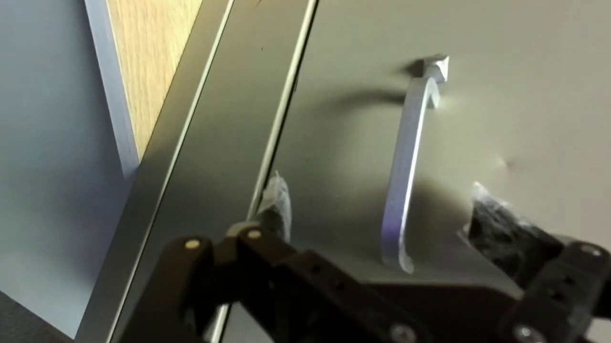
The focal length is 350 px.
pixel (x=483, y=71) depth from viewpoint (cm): 19
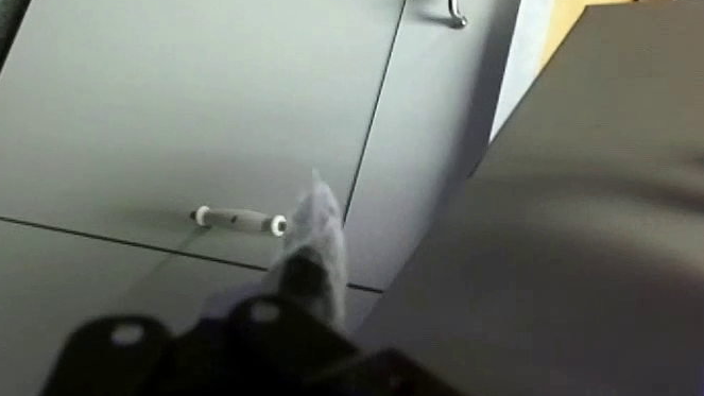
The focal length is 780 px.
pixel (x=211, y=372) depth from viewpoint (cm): 11
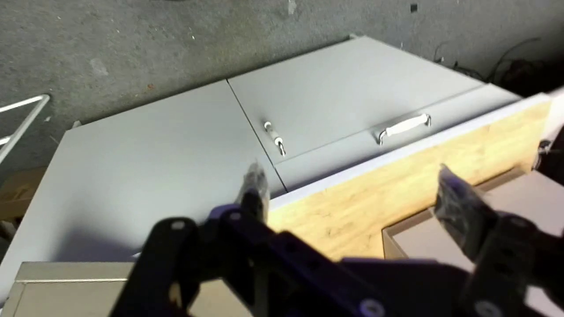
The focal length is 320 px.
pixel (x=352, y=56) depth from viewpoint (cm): 103
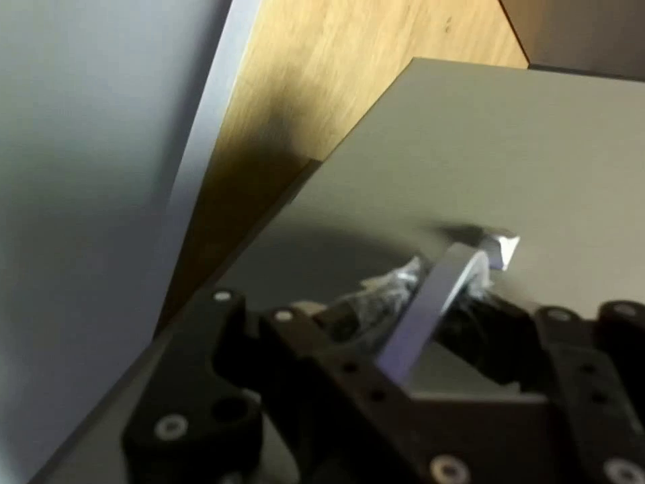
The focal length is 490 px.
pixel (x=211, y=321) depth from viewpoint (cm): 12
